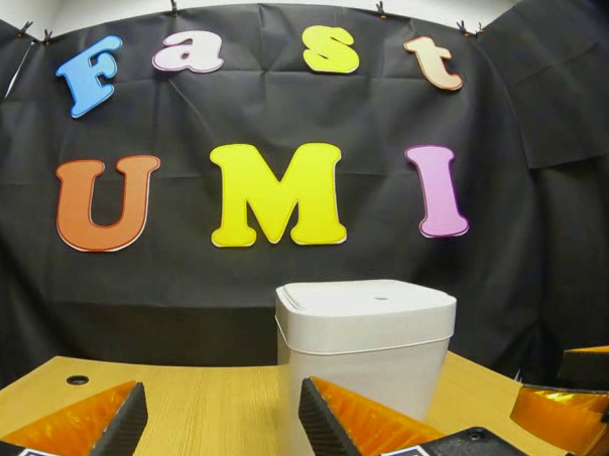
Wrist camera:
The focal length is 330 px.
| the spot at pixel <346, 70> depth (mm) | 881 |
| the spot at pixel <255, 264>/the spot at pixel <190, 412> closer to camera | spot at pixel <190, 412> |
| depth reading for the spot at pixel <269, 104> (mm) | 805 |
